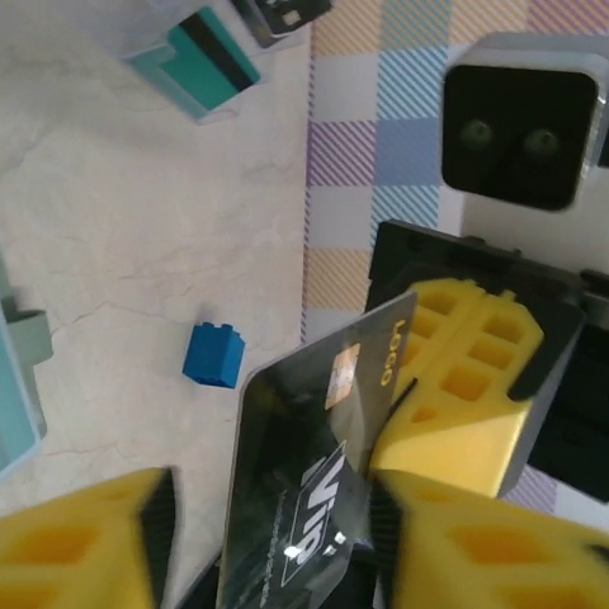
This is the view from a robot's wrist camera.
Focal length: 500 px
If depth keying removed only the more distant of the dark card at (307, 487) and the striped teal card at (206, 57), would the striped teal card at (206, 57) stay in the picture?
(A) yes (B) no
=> B
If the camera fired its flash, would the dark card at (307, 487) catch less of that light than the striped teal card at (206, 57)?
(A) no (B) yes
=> A
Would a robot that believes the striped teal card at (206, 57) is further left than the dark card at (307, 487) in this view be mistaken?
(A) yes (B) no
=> B
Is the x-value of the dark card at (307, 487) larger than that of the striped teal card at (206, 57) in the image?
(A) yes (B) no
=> A
